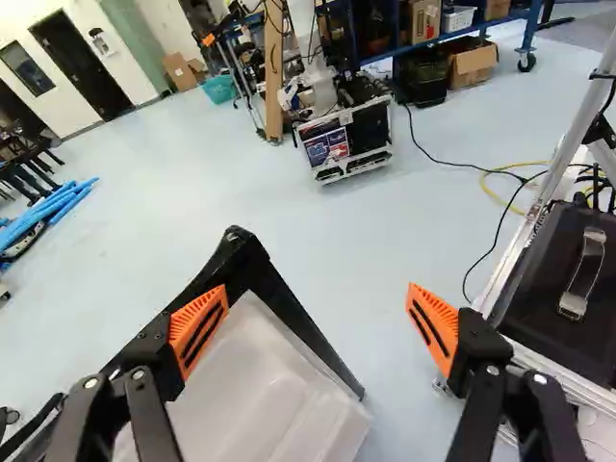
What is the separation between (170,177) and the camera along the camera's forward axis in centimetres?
241.8

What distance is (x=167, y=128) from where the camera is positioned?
12.380ft

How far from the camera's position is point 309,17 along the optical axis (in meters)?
1.03

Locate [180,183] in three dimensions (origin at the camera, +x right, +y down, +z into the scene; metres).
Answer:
(-1.355, -0.568, 2.260)

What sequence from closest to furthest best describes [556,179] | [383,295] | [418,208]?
[556,179] → [383,295] → [418,208]

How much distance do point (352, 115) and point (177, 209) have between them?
1.59 metres

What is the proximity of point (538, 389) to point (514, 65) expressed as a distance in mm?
3062

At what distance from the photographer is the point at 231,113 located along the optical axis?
11.020 ft

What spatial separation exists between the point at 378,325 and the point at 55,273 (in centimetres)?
254.9

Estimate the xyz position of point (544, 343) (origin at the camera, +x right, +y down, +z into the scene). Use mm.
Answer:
(325, 147, 320)

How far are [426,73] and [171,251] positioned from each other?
2.35 metres

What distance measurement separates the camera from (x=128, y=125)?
193.04 inches

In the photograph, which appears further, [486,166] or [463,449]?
[486,166]

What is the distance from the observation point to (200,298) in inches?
6.05

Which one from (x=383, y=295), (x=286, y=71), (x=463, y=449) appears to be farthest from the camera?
(x=286, y=71)

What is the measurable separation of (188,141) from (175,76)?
3.56 metres

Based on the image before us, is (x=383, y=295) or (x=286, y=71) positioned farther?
(x=286, y=71)

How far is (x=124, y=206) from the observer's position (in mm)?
2266

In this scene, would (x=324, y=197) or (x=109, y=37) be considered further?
(x=109, y=37)

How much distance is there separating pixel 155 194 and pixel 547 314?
9.106ft

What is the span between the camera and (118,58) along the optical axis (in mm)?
4781

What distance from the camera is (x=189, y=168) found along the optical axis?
2421 mm

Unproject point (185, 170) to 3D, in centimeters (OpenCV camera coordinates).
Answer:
(-139.7, -73.9, 241.5)
